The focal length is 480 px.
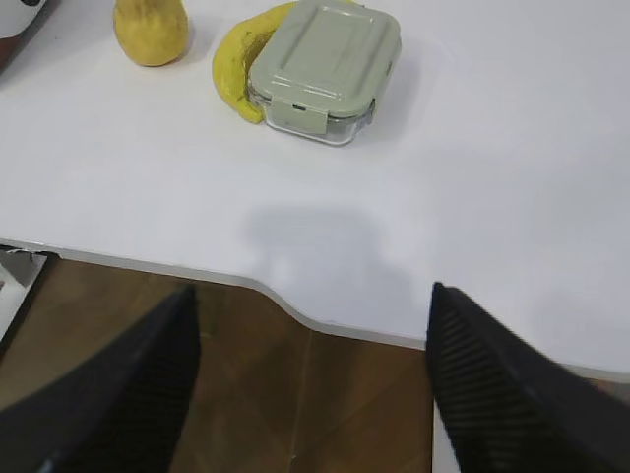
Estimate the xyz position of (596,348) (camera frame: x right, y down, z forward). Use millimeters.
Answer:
(185, 86, 323)

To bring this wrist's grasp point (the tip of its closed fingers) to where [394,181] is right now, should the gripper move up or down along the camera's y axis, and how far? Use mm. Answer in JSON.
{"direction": "up", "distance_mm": 55}

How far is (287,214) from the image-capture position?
0.373m

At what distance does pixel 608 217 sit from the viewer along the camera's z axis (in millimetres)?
385

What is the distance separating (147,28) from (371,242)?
27.0 centimetres

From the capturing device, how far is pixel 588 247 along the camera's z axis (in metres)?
0.368

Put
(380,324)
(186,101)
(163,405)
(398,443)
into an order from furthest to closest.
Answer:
(398,443)
(186,101)
(380,324)
(163,405)

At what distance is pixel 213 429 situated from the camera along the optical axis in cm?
103.9

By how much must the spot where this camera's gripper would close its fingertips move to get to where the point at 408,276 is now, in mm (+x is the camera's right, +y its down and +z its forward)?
(67, 16, 226)

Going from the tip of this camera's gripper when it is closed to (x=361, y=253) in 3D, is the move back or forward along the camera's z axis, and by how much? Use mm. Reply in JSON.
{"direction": "forward", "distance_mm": 235}

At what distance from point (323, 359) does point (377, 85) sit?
0.870 metres

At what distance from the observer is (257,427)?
1.044m

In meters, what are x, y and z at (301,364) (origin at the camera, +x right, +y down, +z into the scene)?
(-0.036, 0.339, 1.125)

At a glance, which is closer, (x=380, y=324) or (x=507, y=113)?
(x=380, y=324)

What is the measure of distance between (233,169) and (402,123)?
157 millimetres

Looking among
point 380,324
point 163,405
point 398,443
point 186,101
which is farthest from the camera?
point 398,443

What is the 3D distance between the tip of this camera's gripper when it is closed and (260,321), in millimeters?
1092

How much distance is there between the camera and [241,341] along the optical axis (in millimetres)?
1151

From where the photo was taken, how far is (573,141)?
17.02 inches

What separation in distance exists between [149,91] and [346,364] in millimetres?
853

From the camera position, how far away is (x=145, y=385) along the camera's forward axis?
0.087 metres

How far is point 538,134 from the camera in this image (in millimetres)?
436

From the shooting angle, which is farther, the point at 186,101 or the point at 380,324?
the point at 186,101

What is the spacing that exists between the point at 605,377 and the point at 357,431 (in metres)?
0.816

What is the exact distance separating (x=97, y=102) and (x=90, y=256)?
155 millimetres

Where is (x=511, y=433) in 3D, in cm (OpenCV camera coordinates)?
(3.1, 3.4, 7.8)

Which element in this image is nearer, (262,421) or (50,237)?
(50,237)
